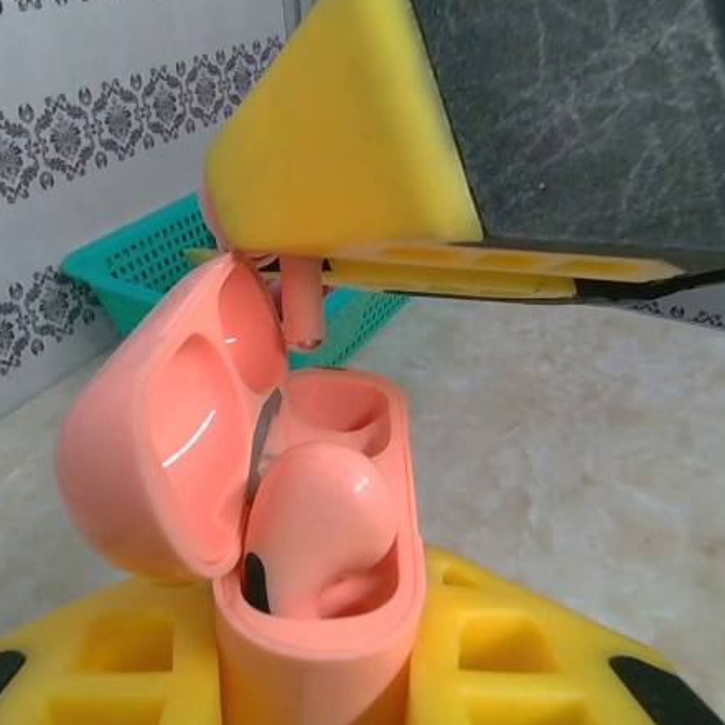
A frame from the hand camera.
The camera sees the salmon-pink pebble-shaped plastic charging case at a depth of 5.3 cm.
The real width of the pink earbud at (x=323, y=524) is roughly 1.4 cm.
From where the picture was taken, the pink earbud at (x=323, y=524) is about 6.0 cm away.
